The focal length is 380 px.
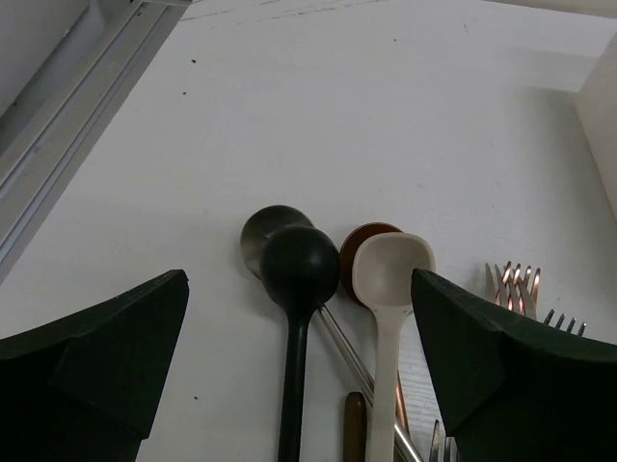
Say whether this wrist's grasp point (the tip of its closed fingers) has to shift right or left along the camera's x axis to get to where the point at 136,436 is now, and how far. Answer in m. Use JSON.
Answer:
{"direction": "left", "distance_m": 0.045}

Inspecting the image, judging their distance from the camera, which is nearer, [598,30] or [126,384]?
[126,384]

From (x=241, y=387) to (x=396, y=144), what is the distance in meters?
0.209

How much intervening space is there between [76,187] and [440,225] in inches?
9.97

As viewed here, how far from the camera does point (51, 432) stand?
0.074 metres

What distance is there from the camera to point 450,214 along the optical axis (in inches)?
10.35

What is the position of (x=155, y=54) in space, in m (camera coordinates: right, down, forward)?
(-0.145, -0.169, 0.347)

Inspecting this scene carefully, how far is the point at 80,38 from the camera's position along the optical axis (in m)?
0.403

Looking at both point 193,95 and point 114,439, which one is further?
point 193,95

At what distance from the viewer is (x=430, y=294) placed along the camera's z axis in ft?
0.412

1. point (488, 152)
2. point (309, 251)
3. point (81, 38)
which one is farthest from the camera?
point (81, 38)

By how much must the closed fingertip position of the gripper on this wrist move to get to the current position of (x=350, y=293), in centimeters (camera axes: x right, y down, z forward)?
(2.9, 1.7, 7.0)

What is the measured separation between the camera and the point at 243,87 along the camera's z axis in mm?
326

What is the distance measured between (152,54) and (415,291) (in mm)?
342

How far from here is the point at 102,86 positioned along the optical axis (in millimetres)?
329

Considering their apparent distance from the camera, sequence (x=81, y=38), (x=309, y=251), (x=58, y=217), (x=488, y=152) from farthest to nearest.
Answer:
(x=81, y=38)
(x=488, y=152)
(x=58, y=217)
(x=309, y=251)

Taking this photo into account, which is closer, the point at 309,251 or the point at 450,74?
the point at 309,251

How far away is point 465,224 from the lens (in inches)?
10.19

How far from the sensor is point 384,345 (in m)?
0.188

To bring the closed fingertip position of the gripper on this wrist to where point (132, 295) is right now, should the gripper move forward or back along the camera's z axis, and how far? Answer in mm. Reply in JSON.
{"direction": "back", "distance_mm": 36}

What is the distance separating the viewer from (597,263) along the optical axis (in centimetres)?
24.8

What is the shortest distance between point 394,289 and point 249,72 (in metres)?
0.241

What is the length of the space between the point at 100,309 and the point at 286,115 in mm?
243

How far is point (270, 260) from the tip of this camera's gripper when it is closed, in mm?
54

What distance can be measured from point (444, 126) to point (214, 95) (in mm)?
195

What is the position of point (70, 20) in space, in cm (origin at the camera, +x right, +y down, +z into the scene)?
(-26.2, -23.5, 40.6)

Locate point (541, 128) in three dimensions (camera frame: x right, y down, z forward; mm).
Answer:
(195, -92, 316)
